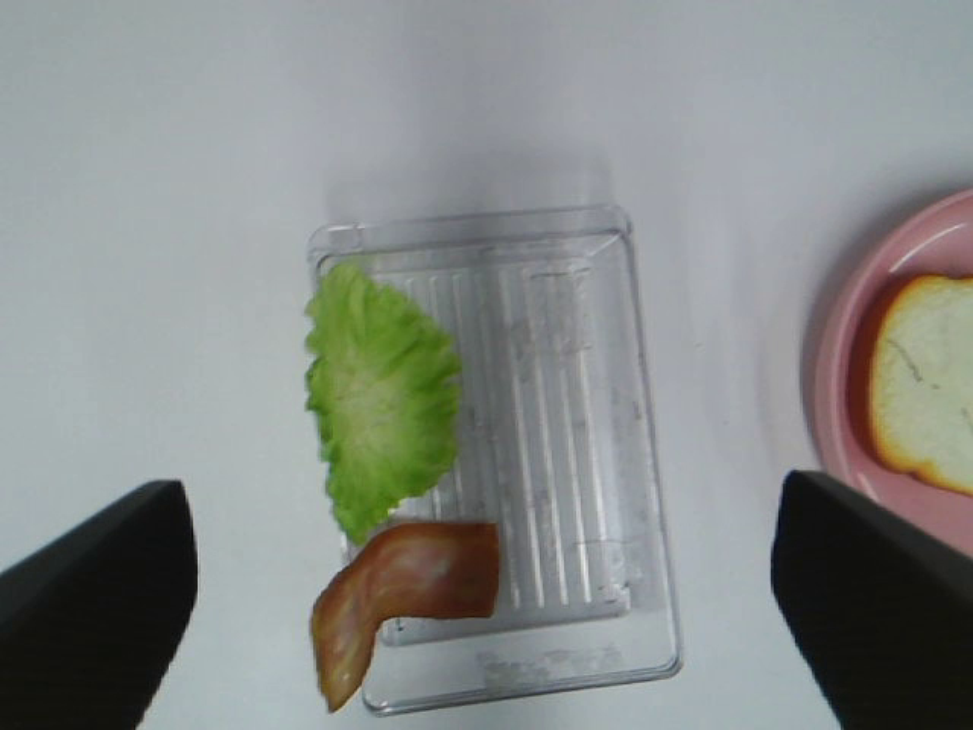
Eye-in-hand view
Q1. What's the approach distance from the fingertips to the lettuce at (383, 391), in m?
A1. Approx. 0.205 meters.

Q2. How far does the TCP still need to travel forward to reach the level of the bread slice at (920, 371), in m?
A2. Approx. 0.212 meters.

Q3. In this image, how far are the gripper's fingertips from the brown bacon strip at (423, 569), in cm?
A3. Approx. 23.6 centimeters.

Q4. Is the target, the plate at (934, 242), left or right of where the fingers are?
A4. Right.

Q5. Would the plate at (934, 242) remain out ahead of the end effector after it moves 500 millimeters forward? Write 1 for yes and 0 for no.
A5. 0

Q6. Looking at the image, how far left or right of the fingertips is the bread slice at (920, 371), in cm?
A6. Right: 20.2 centimeters.

